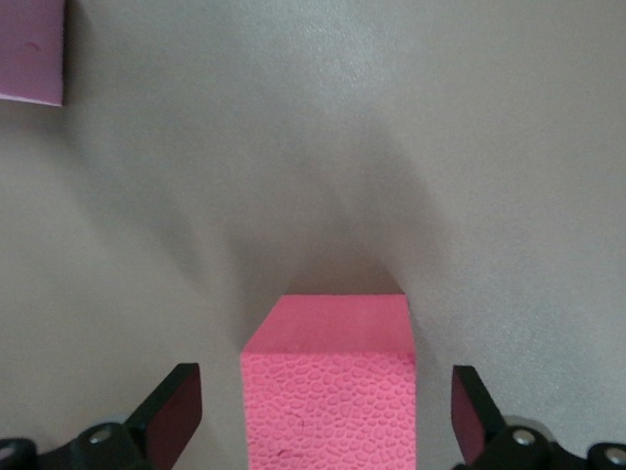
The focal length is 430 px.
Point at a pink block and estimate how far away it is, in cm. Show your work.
Pixel: (328, 365)
Opposite edges: (244, 391), (414, 391)
Apparent span = 414 - 244 = 170 px
Real span ≈ 5.9 cm
Depth = focal length · real span / apparent span = 430 · 5.9 / 170 = 14.9 cm
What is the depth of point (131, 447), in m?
0.092
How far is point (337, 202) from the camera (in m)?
0.197
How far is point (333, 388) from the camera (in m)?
0.145
